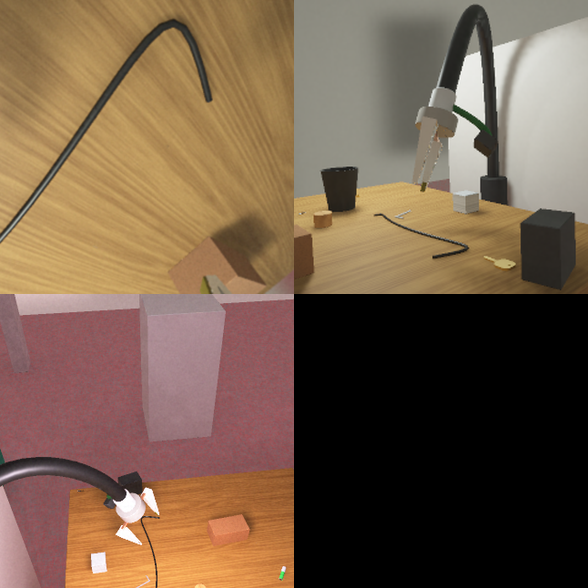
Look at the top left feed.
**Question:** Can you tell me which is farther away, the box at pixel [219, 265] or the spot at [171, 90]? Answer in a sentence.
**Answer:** Between the box at pixel [219, 265] and the spot at [171, 90], the more distant from the lens is the box at pixel [219, 265].

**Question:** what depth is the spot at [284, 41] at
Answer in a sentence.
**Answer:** The range from the camera to the spot at [284, 41] is 20.3 cm.

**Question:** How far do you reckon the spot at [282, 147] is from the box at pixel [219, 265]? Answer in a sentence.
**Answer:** The straight-line distance between the spot at [282, 147] and the box at pixel [219, 265] is 13.0 cm.

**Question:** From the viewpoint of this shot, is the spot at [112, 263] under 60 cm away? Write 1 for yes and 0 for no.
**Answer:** 1

